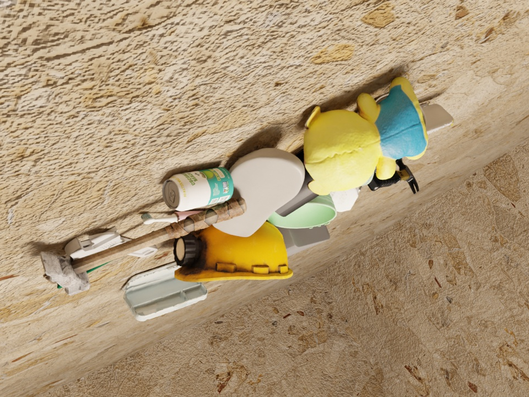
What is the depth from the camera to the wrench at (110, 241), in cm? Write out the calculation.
Edge pixels: (64, 250), (156, 247)
Real size across the view ≈ 16.5 cm
Apparent size = √((156 − 64)² + (250 − 247)²) = 92 px
Focal length ≈ 510 px
Depth = focal length × real size ÷ apparent size = 510 × 16.5 ÷ 92 = 91.5 cm
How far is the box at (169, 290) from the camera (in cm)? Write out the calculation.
Edge pixels: (129, 308), (201, 283)
Real size across the view ≈ 18.7 cm
Apparent size = √((201 − 129)² + (308 − 283)²) = 76 px
Depth = focal length × real size ÷ apparent size = 510 × 18.7 ÷ 76 = 125.5 cm
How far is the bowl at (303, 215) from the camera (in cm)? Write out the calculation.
Edge pixels: (268, 221), (331, 197)
Real size across the view ≈ 14.4 cm
Apparent size = √((331 − 268)² + (221 − 197)²) = 67 px
Depth = focal length × real size ÷ apparent size = 510 × 14.4 ÷ 67 = 109.6 cm
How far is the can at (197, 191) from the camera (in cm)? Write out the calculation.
Edge pixels: (162, 195), (233, 184)
Real size across the view ≈ 10.8 cm
Apparent size = √((233 − 162)² + (195 − 184)²) = 72 px
Depth = focal length × real size ÷ apparent size = 510 × 10.8 ÷ 72 = 76.5 cm
